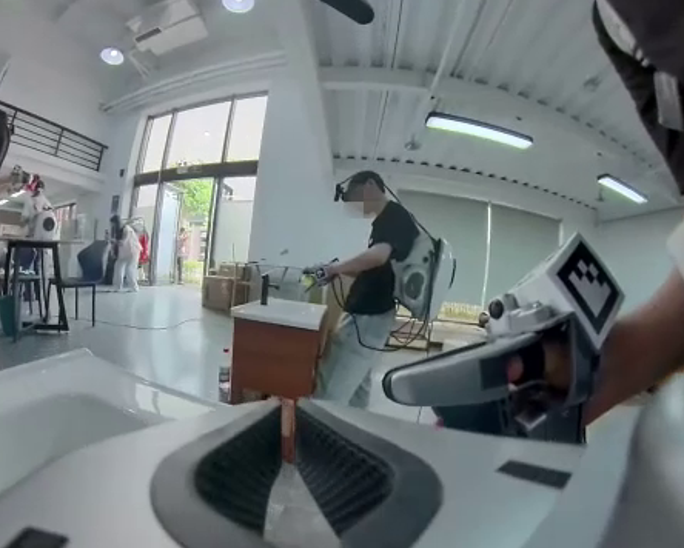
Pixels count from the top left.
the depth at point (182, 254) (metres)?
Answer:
4.172 m or so.
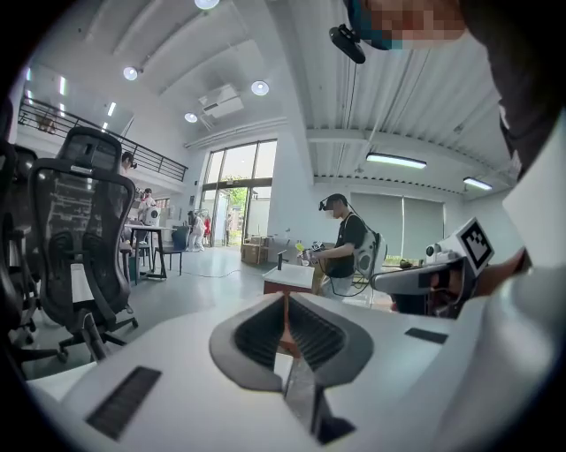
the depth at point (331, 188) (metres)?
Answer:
3.738 m or so.
